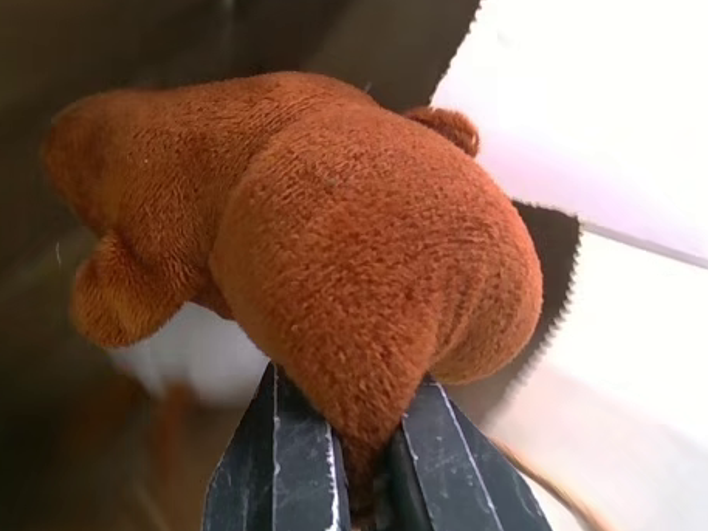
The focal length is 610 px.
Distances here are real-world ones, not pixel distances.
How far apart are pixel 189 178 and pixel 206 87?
2.4cm

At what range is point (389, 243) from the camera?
3.07 inches

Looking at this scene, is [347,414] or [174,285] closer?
[347,414]

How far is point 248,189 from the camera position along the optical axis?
0.086m

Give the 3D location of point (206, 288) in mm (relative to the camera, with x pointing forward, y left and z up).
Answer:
(105, 26, -4)

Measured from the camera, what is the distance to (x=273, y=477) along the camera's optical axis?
0.200 ft

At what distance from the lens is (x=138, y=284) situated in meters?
0.106

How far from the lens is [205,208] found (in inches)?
3.91

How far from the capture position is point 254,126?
0.328 feet

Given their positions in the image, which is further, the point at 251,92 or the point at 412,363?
the point at 251,92

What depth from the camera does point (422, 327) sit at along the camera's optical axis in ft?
0.244

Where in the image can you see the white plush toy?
(199, 356)

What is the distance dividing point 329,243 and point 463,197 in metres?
0.020

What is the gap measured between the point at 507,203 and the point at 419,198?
0.051 ft

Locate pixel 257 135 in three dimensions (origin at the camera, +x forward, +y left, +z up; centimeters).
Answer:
(9.8, 1.5, 2.1)

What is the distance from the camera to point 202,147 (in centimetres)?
10.3

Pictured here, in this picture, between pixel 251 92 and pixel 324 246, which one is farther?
pixel 251 92
